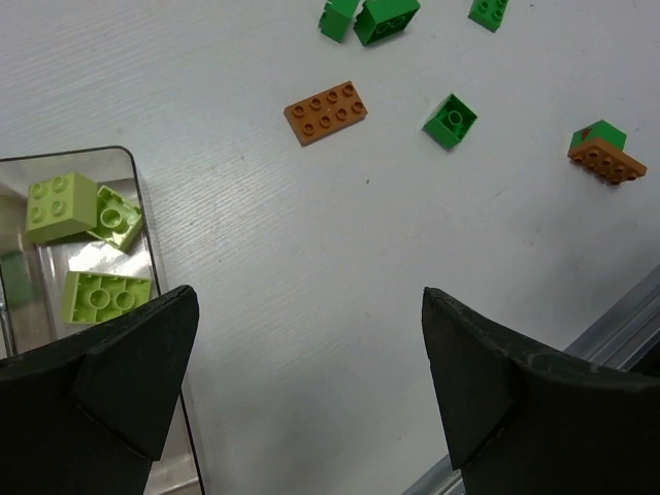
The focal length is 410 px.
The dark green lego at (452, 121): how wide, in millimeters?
40 mm

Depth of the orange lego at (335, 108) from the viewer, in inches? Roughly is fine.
13 in

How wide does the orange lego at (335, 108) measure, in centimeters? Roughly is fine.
3 cm

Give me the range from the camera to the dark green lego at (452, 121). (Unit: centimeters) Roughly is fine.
36 cm

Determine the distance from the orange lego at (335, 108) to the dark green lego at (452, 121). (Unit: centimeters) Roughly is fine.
11 cm

